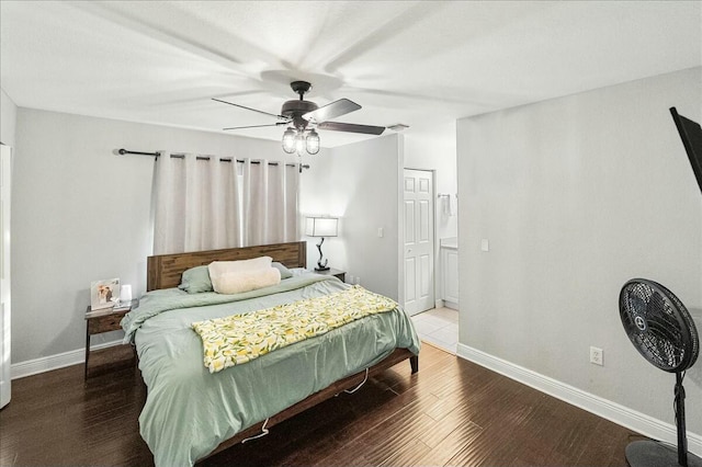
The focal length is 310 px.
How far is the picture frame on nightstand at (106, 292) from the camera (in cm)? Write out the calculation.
Opposite edges: (105, 279), (105, 308)
Actual span ≈ 29.3 cm
Apparent span = 308 − 279 = 29 px
Depth = focal length × actual span ÷ apparent span = 310 × 29.3 ÷ 29 = 313.2 cm
